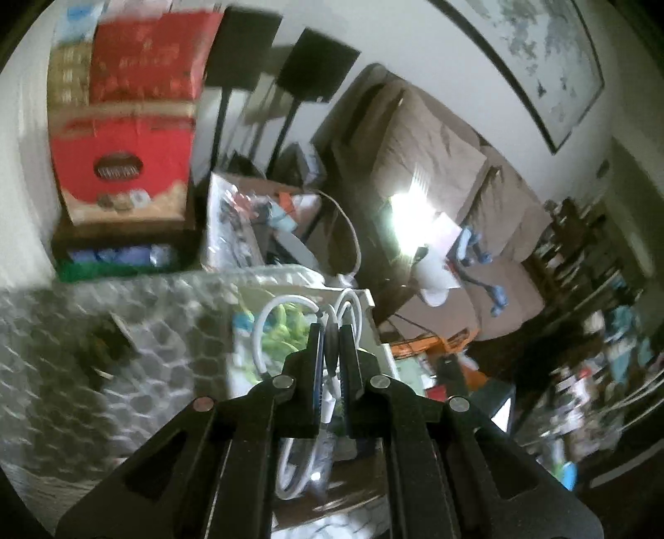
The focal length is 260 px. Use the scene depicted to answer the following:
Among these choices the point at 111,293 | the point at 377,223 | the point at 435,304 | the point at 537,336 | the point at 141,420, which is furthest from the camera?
the point at 537,336

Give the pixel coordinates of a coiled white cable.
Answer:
[272,319]

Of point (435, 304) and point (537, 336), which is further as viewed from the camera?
point (537, 336)

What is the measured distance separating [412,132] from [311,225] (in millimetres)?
471

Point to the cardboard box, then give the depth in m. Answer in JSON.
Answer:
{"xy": [369, 327], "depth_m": 0.323}

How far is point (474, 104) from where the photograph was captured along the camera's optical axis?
930mm

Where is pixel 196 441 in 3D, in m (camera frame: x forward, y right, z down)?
(0.047, -0.034, 0.044)

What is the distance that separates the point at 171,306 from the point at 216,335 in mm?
66

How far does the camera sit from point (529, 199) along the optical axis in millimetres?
1272

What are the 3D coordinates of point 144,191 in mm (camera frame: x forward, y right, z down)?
(443, -410, -168)

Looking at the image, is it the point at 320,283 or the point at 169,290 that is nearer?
the point at 169,290

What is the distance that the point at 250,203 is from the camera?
66.0 cm

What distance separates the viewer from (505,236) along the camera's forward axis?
4.362ft

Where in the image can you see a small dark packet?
[106, 340]

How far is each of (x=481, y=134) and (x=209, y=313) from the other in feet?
4.862

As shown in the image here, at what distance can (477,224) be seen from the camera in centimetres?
117.7

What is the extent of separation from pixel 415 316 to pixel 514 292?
1.075m

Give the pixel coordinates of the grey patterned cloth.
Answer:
(62, 373)

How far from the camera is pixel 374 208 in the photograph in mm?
621

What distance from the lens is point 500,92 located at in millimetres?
873

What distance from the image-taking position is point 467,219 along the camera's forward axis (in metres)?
1.180
